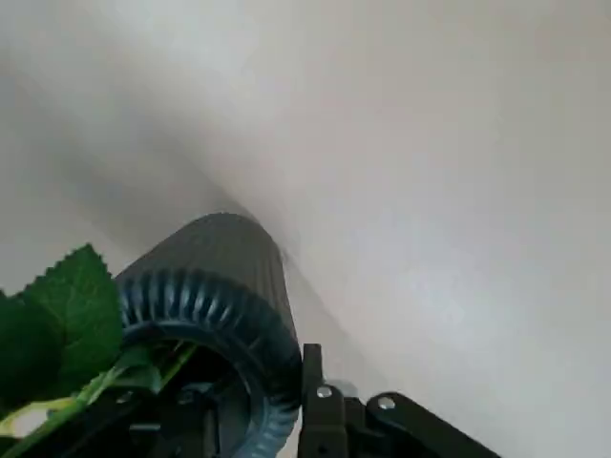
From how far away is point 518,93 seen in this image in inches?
12.97

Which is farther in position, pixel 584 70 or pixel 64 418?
pixel 584 70

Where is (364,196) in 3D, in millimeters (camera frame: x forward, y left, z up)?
(338, -52, 32)

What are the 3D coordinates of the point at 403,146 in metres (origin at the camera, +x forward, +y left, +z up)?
(0.334, -0.087, 0.076)

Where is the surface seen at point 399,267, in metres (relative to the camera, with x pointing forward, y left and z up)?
(0.344, -0.086, -0.034)

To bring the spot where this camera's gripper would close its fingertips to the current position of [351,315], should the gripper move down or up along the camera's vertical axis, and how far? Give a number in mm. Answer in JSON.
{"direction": "down", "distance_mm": 25}

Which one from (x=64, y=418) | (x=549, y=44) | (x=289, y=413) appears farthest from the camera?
(x=549, y=44)

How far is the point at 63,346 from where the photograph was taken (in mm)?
101

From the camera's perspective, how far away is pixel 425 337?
0.351 metres

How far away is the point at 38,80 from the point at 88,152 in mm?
76

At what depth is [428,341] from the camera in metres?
0.351

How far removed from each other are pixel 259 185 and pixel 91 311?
24.0cm

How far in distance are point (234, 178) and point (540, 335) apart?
32.5 centimetres

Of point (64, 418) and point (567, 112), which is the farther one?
point (567, 112)

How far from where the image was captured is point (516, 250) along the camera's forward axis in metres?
0.343

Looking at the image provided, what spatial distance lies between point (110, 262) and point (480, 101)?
0.370 metres

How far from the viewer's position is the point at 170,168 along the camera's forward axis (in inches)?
13.25

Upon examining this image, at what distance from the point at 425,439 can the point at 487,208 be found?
0.296 metres

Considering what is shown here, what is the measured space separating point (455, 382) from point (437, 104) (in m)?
0.262

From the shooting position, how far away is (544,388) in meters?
0.355

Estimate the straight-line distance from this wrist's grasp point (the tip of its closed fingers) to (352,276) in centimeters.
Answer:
19.7

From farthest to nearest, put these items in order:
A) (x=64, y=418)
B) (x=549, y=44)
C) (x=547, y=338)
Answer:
(x=547, y=338) → (x=549, y=44) → (x=64, y=418)

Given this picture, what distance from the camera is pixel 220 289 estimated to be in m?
0.125

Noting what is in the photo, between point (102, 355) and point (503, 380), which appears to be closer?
point (102, 355)

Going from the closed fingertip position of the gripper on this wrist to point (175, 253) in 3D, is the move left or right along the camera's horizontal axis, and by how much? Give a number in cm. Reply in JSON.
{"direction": "left", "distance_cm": 4.7}

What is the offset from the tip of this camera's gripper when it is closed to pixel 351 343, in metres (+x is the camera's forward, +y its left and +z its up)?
(0.196, -0.051, -0.053)

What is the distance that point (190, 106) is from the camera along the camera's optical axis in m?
0.332
